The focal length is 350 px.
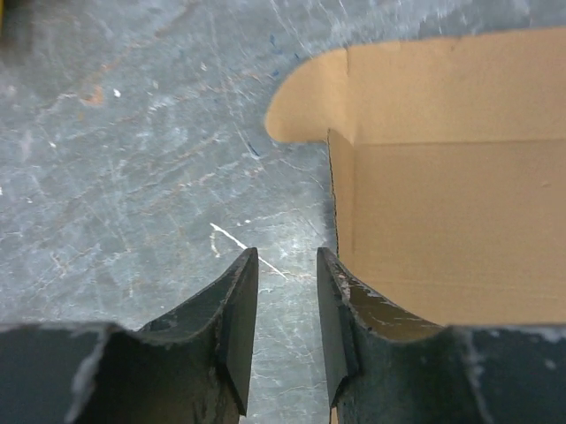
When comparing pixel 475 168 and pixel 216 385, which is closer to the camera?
pixel 216 385

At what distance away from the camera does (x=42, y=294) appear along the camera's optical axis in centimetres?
29.2

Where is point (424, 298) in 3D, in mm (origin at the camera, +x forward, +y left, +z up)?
(219, -86, -55)

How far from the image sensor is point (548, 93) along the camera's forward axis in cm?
19.1

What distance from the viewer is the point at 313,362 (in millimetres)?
240

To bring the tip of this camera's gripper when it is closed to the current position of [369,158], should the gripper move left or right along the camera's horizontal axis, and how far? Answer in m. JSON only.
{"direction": "right", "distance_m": 0.053}

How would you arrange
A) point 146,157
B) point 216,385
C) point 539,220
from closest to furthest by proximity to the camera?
point 216,385 < point 539,220 < point 146,157

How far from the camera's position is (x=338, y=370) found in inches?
3.26

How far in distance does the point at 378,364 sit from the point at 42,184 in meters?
0.320

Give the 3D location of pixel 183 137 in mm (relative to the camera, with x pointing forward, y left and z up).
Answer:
(246, 75, 53)

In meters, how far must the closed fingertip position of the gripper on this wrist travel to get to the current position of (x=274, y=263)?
0.093

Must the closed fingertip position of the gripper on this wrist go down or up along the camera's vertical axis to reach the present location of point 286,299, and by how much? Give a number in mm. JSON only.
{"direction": "down", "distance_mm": 42}

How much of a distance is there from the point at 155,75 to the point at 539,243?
0.897 feet

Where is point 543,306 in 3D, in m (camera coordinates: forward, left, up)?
(0.203, -0.152, -0.057)

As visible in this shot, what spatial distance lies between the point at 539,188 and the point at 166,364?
0.732 feet

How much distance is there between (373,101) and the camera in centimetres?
21.3

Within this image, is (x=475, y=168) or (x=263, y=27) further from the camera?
(x=263, y=27)

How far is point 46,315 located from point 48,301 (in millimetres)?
13

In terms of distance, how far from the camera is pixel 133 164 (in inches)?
10.16

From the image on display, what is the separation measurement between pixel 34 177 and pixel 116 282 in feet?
0.367

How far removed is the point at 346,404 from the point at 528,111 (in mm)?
197

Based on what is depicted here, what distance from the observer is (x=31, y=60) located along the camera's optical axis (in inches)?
10.64

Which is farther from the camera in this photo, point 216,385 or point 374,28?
point 374,28

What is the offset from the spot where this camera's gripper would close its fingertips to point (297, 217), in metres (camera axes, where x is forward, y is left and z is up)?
(0.083, -0.009, 0.015)

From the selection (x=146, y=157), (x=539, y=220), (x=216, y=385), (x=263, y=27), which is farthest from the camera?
(x=146, y=157)

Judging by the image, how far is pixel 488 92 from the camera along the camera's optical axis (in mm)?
198

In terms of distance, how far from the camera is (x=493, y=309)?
0.687ft
